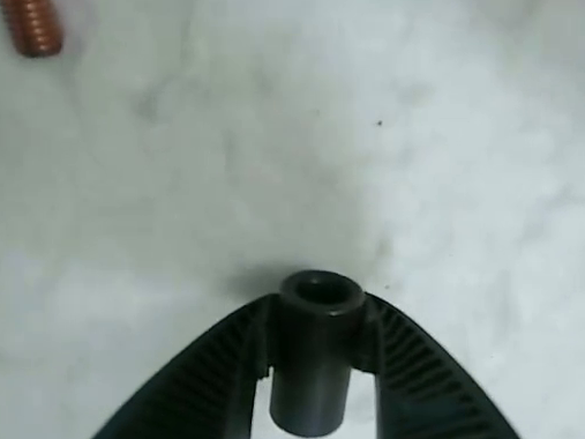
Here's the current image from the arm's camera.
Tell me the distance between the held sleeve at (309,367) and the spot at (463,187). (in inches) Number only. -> 2
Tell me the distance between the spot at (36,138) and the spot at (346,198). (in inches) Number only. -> 3
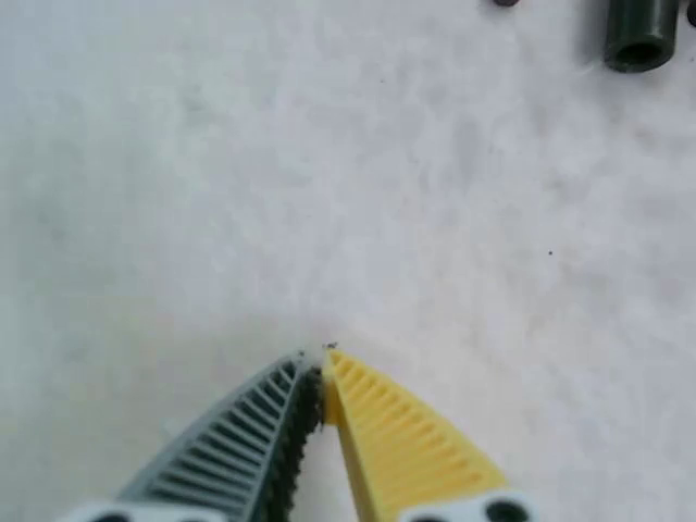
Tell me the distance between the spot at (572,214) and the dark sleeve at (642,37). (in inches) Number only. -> 2
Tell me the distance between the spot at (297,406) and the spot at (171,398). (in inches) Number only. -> 2
